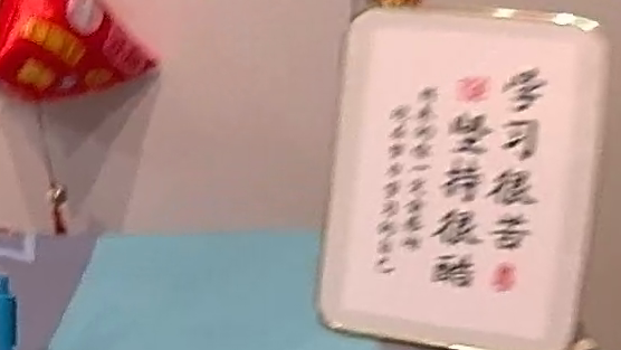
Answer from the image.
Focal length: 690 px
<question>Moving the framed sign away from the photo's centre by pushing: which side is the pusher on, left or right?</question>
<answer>Left</answer>
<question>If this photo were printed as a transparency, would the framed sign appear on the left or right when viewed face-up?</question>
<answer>Right</answer>
